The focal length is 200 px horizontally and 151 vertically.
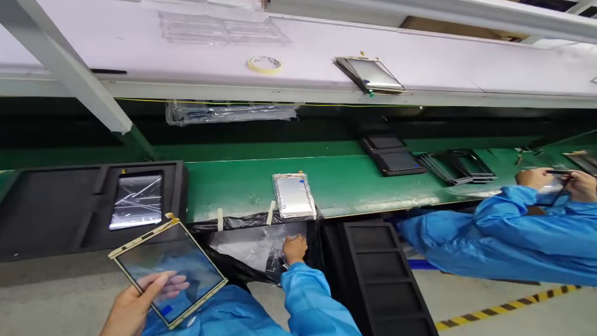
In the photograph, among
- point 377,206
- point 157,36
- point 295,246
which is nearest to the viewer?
point 157,36

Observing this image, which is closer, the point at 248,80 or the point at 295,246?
the point at 248,80

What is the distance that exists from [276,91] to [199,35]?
337mm

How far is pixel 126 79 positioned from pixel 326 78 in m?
0.466

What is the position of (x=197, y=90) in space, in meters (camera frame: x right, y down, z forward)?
(-0.223, -0.227, 0.385)

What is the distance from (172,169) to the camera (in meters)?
0.574

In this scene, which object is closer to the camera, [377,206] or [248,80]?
[248,80]

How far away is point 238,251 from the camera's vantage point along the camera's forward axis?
91.6 cm

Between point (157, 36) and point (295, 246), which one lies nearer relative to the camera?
point (157, 36)

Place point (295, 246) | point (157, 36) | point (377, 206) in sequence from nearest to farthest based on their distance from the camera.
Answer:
point (157, 36)
point (295, 246)
point (377, 206)

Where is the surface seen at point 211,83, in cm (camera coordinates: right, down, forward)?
(-19.6, -25.3, 39.2)

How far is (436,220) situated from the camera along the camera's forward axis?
1.229 meters

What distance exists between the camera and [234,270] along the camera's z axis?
0.785 meters

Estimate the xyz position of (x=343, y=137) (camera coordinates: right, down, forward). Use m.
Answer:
(0.331, -0.306, 1.532)

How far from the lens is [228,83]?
40.5 cm

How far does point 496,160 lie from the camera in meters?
1.354

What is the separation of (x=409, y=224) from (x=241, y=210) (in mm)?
1048

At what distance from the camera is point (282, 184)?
0.803 m

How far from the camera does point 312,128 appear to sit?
140.9 centimetres

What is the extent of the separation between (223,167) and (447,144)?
50.89 inches

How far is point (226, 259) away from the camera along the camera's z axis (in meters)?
0.755

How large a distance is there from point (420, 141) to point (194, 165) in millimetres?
1223

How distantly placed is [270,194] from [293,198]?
0.092 meters
